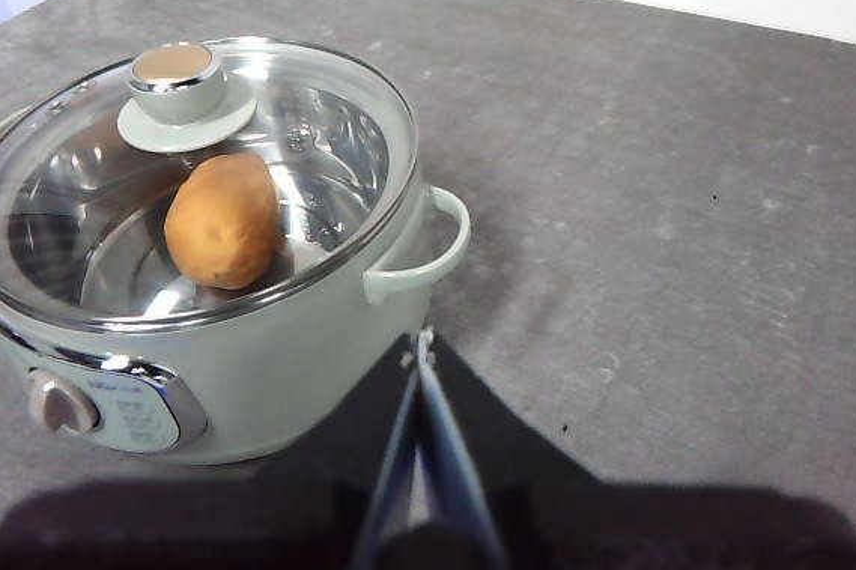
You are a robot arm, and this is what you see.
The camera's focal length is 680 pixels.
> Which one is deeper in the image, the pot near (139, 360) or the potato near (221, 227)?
potato
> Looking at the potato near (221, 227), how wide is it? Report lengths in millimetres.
65
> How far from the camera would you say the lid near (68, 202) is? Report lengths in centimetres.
39.7
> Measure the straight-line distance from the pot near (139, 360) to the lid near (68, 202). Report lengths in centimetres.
14.4
